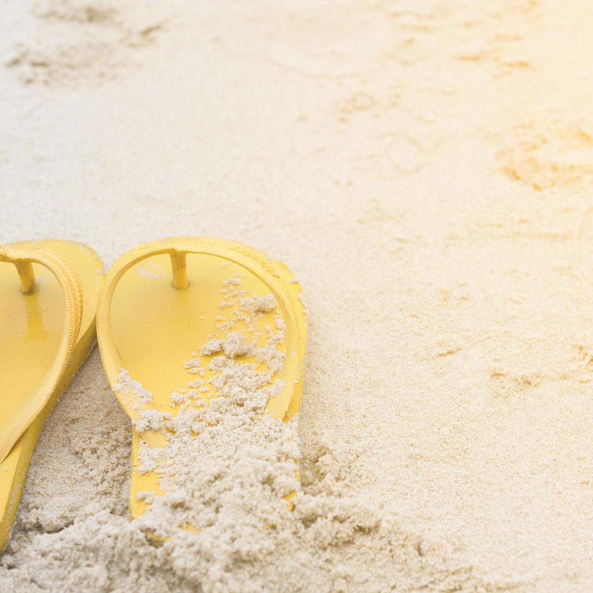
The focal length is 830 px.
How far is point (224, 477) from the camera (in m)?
0.328
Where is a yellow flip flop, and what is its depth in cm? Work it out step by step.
Position in the image: (186, 320)
Opposite edges: (129, 504), (260, 253)
Size in the image = √((260 - 129)² + (504 - 253)²) = 283 px
Real size ≈ 13.2 cm
Distance = focal length · real size / size in the image = 830 · 13.2 / 283 = 38.7 cm
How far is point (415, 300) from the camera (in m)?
0.432
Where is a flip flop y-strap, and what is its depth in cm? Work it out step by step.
Position in the image: (183, 282)
Opposite edges: (110, 273), (298, 331)
Size in the image = √((298 - 110)² + (331 - 273)²) = 197 px
Real size ≈ 8.9 cm
Distance = focal length · real size / size in the image = 830 · 8.9 / 197 = 37.5 cm
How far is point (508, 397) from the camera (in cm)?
38.7
